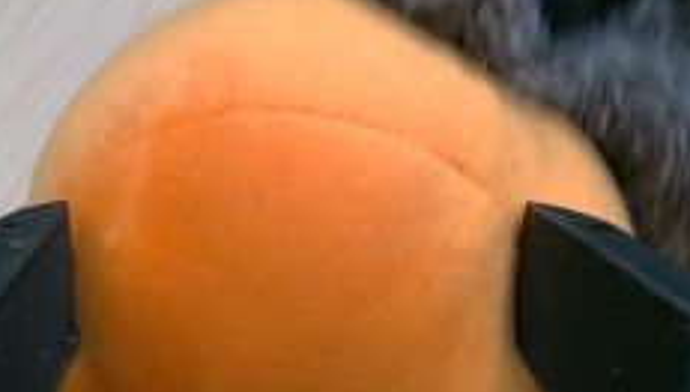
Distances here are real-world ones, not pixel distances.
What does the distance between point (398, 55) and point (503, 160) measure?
29 mm

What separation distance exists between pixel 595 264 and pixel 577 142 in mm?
53

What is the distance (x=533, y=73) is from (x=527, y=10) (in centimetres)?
1.2

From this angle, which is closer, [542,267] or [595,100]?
[542,267]

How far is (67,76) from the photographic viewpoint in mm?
248

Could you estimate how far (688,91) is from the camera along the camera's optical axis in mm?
130

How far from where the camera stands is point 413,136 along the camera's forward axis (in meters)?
0.094

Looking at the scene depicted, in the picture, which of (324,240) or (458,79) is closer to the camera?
(324,240)

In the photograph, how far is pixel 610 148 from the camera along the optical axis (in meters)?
0.132

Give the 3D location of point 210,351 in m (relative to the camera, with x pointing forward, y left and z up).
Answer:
(0.089, 0.019, -0.022)

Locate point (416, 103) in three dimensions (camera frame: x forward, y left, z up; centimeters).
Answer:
(9.6, -1.0, 1.3)

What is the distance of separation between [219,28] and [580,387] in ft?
0.232

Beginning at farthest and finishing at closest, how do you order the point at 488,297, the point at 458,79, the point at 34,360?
the point at 458,79
the point at 488,297
the point at 34,360

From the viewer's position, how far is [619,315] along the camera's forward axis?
8.0cm

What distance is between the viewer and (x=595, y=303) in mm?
83

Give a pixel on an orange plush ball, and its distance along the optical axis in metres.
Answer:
[306,291], 0.089 metres

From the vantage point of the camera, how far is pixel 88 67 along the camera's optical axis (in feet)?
0.827

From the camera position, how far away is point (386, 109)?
3.72 inches
